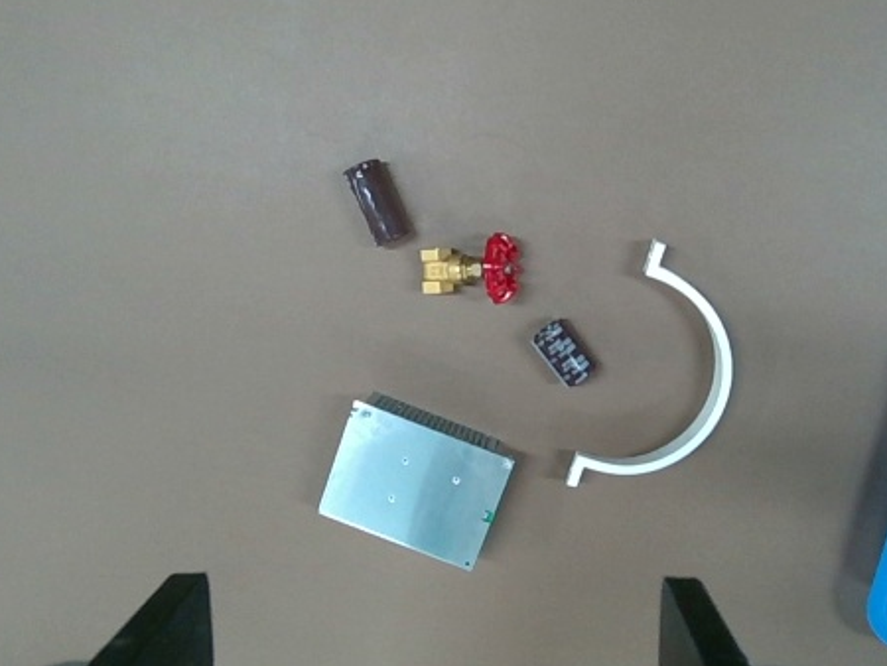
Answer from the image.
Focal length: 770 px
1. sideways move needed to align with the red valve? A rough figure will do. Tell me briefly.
Looks like 2 centimeters right.
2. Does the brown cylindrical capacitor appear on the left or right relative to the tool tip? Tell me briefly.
Left, I think.
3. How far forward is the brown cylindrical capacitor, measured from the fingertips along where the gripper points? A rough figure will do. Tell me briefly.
42 centimeters ahead.
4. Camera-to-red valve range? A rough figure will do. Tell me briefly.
Approximately 55 centimeters.
